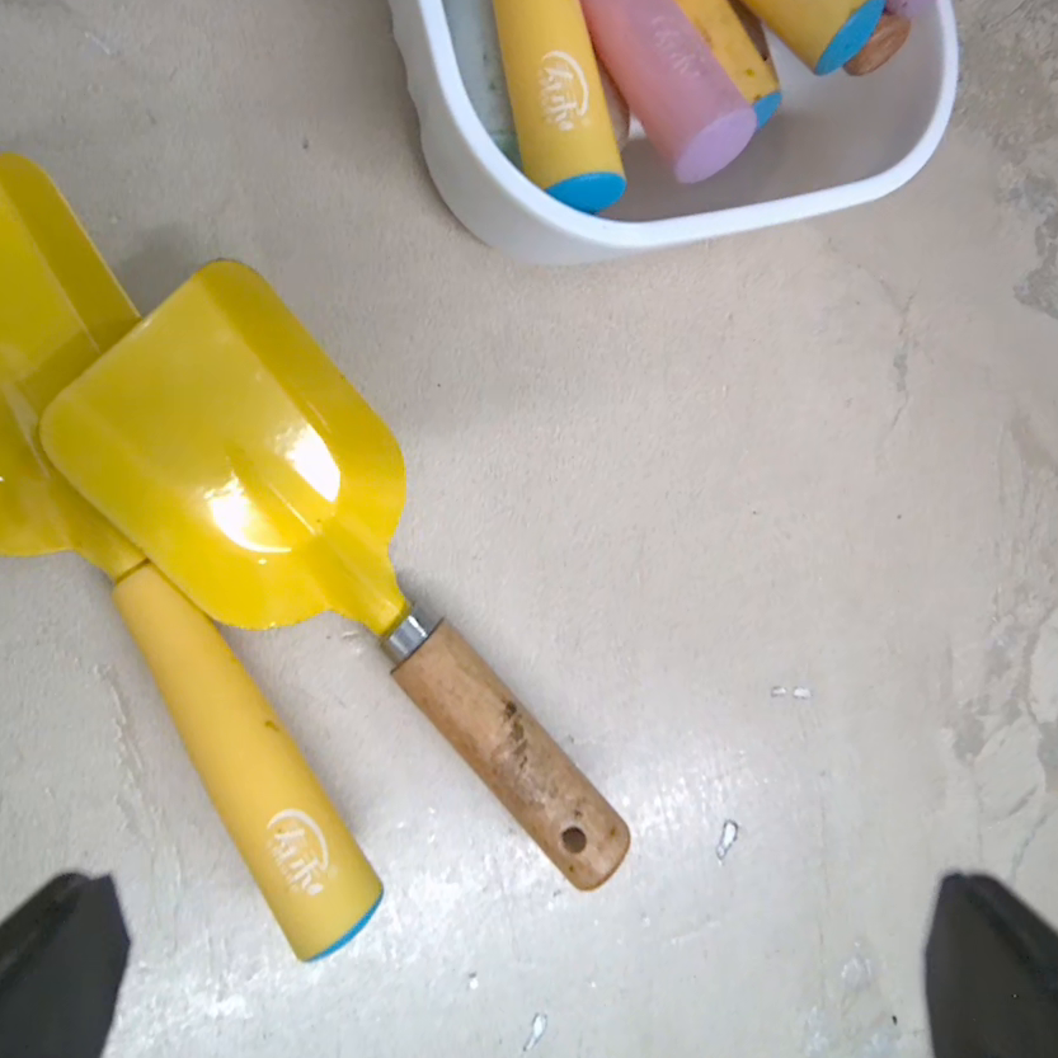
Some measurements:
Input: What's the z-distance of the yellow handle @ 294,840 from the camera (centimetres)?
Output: 20.9 cm.
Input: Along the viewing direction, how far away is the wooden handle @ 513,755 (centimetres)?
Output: 23.3 cm.
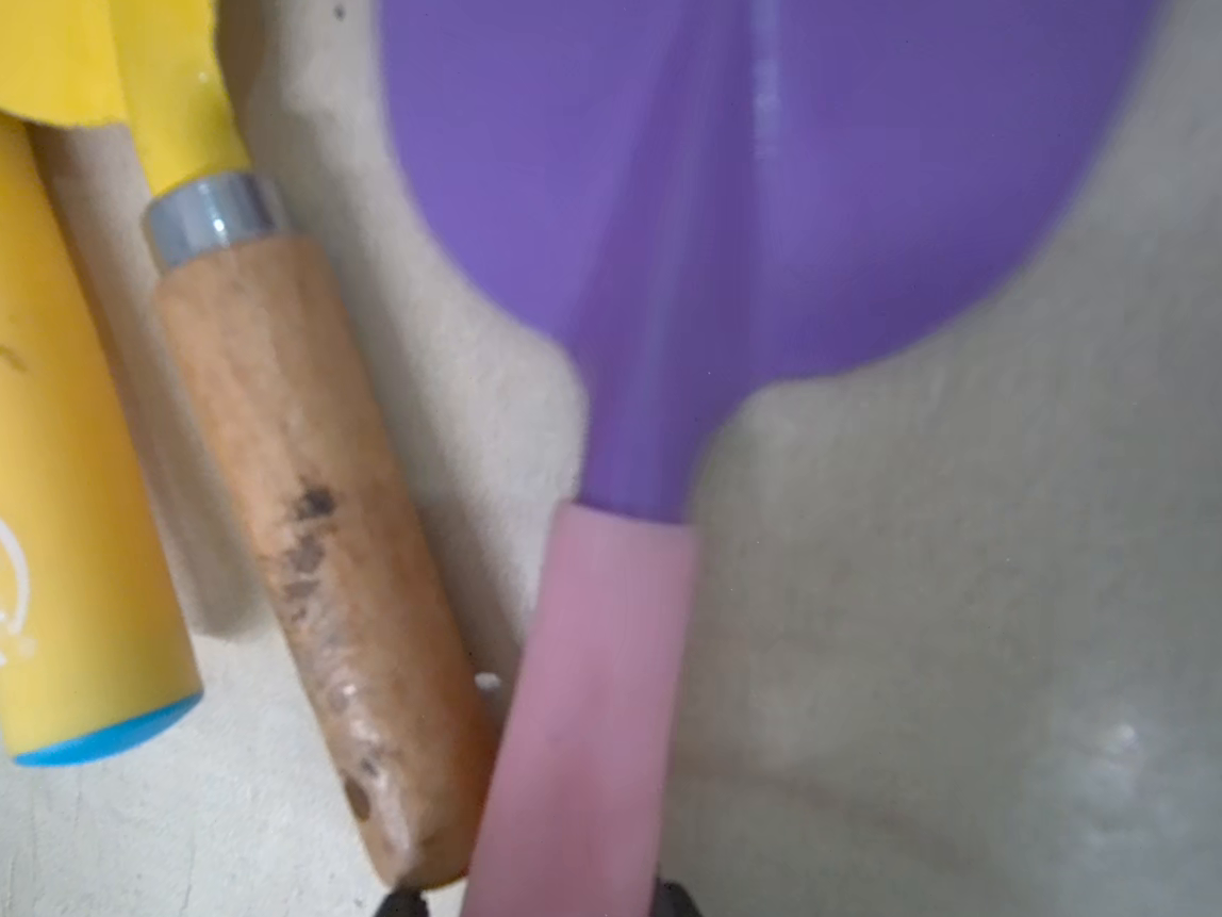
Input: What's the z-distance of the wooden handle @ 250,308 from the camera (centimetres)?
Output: 8.5 cm.
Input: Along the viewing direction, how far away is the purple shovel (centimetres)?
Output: 7.4 cm.
